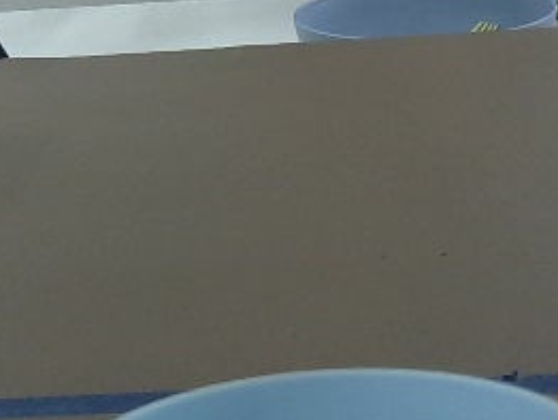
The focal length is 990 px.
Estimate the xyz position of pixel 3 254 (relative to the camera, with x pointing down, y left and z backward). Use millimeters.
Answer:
(17, 106, -382)

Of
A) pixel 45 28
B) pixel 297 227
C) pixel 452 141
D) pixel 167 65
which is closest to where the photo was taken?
pixel 297 227

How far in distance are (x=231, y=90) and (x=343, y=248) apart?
0.217 metres

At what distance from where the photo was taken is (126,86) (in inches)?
22.90

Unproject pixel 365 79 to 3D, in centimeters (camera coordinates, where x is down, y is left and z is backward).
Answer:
(-7.5, -4.9, -56.5)

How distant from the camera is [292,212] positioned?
1.321ft

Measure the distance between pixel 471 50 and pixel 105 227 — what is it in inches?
11.70

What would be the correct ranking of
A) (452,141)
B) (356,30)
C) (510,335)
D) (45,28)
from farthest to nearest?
(45,28) > (356,30) > (452,141) > (510,335)

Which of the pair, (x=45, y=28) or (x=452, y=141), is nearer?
(x=452, y=141)

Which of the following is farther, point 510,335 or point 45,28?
point 45,28

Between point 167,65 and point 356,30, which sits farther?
point 356,30

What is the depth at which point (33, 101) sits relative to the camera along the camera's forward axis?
567 mm

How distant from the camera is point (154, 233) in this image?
0.392m

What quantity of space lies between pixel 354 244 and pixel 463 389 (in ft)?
0.615

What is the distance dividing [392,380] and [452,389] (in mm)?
11

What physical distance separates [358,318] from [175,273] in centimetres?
7.4

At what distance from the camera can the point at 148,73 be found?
0.608 m

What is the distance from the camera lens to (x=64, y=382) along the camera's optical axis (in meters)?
0.299

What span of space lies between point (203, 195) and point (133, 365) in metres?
0.132

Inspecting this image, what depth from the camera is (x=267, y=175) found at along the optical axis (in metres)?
0.441

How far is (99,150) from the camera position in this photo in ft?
1.588

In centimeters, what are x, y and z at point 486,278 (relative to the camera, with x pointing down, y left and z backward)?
(2.3, -7.1, -34.2)

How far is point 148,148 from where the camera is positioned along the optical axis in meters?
0.483
